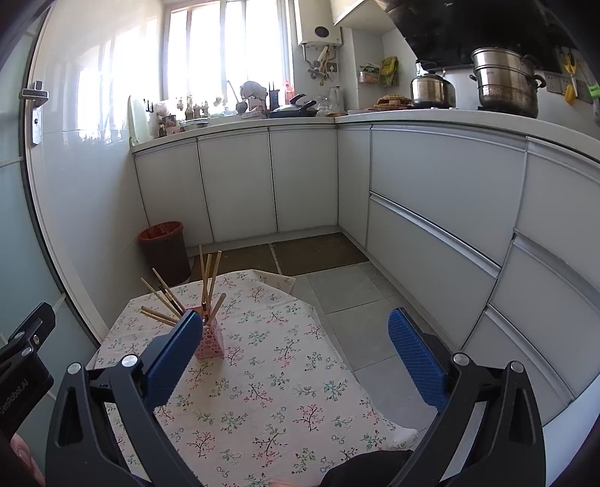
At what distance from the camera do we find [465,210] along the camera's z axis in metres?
0.513

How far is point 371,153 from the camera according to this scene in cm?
95.1

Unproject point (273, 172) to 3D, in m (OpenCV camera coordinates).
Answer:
(-0.125, -0.431, 1.271)

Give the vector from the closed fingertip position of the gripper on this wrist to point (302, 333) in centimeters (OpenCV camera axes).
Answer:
(1.4, 16.5, 38.6)

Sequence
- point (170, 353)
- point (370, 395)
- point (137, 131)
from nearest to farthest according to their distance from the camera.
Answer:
1. point (170, 353)
2. point (370, 395)
3. point (137, 131)

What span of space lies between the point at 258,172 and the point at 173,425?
122.4cm

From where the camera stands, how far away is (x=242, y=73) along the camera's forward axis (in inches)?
57.01

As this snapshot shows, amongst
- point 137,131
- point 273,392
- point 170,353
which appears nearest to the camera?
point 170,353

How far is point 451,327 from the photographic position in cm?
61.9

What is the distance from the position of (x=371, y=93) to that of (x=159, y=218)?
1.674 metres

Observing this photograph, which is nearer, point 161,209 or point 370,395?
point 370,395

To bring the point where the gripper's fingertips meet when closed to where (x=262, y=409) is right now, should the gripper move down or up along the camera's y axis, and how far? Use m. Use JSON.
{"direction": "down", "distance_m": 0.261}

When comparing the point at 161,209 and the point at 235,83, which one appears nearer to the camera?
the point at 161,209

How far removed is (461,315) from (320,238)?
3.456ft

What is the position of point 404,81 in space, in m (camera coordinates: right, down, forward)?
(0.751, -1.145, 1.158)

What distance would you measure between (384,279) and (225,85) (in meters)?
1.815

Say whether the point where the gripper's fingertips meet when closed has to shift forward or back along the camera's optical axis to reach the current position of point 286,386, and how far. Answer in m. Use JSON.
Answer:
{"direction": "forward", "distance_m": 0.261}

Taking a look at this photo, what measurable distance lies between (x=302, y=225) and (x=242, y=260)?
0.441 metres

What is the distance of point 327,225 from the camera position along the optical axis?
1517 mm

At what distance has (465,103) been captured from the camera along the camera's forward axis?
74.6 cm

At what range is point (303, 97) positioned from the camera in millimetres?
1312

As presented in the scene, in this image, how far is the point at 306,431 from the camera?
30.1 cm

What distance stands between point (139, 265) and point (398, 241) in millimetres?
1273

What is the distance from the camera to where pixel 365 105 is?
1384 millimetres

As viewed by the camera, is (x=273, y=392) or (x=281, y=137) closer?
(x=273, y=392)

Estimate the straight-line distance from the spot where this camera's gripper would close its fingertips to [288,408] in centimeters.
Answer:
33.6

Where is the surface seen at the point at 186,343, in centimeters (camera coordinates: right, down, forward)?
(-5.0, 4.4, 9.0)
